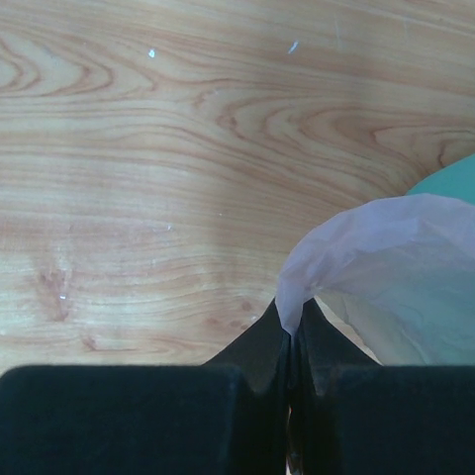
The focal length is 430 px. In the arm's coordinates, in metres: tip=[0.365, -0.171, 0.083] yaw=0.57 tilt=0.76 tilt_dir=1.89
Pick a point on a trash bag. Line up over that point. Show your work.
Trash bag: pixel (462, 284)
Spot straight below the gripper: (264, 258)
Gap right in the picture ≈ 0.088 m
Gap up in the picture ≈ -0.008 m
Picture right, in the arm's axes = (cos(yaw), sin(yaw)) = (cos(0.57), sin(0.57)) = (0.842, 0.540)
Picture up, in the arm's axes = (-sin(yaw), cos(yaw)) = (-0.540, 0.842)
Move = gap right · picture right + gap up · picture up = 0.088 · (0.842, 0.540) + (-0.008) · (-0.540, 0.842) = (0.078, 0.041) m
Goal = tip + move = (0.365, -0.171) + (0.078, 0.041) = (0.443, -0.130) m
Distance to move = √(0.078² + 0.041²) = 0.088 m
Lined up to begin with (within 0.02 m)? 0.088 ≥ 0.02, so no
